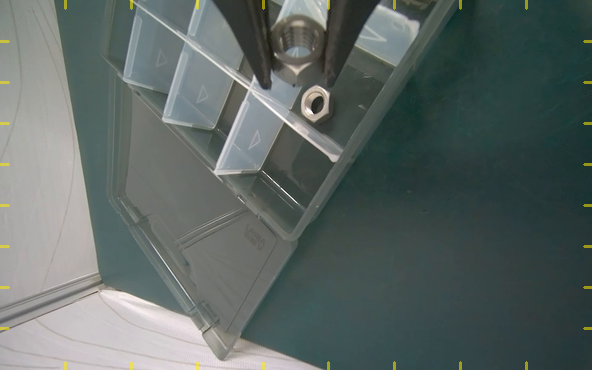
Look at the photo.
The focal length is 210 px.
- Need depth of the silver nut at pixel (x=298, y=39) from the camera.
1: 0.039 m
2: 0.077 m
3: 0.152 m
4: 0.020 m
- 2
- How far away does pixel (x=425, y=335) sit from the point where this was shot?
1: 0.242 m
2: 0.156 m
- 2
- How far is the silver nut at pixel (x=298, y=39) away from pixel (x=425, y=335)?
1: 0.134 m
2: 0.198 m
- 2
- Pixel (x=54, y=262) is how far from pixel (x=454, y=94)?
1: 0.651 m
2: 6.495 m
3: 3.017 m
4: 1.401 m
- 1
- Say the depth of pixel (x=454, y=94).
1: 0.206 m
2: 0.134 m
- 2
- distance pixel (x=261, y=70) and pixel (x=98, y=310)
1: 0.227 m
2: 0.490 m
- 2
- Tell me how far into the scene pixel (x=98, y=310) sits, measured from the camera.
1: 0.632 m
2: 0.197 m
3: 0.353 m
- 3
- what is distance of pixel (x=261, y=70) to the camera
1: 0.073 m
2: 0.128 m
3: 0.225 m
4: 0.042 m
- 1
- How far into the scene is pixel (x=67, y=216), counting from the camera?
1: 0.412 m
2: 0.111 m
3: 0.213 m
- 1
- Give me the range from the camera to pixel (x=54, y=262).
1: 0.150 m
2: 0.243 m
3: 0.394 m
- 3
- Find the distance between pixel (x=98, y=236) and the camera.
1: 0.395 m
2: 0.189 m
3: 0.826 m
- 1
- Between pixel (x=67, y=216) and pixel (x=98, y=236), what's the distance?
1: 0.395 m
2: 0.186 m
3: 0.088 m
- 3
